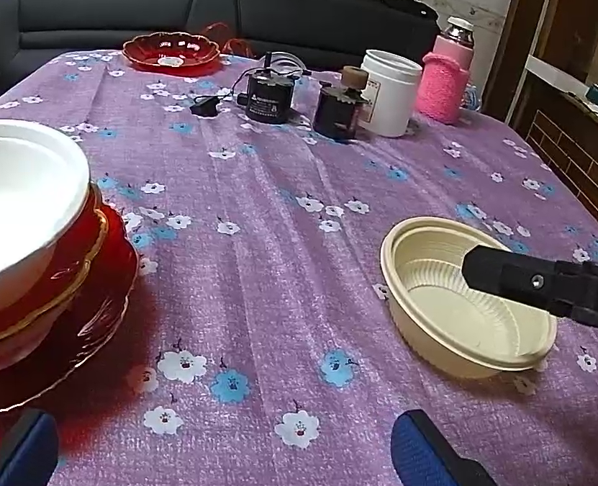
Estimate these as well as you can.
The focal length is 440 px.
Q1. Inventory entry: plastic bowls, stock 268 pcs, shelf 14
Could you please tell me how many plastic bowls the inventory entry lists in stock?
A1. 268 pcs

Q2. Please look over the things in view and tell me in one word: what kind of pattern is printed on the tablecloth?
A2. Floral

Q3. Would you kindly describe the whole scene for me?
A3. A table covered with a purple cloth printed with white and blue flowers holds a cream bowl on the right and stacked red and white dishes on the left. Towards the back are a red dish, two dark containers, a white jar and a bottle in a pink cover. A black seat is behind the table, and dark gripper parts show at the edges of the photo.

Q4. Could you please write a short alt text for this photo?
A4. Bowls, dishes and small containers sit on a flowered purple tablecloth as a dark gripper reaches in.

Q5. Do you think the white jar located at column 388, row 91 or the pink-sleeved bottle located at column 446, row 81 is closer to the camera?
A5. That's the white jar.

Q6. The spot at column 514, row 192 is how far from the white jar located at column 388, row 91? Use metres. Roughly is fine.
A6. 0.22 m or so.

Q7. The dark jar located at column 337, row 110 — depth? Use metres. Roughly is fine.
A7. I'd say 0.54 m.

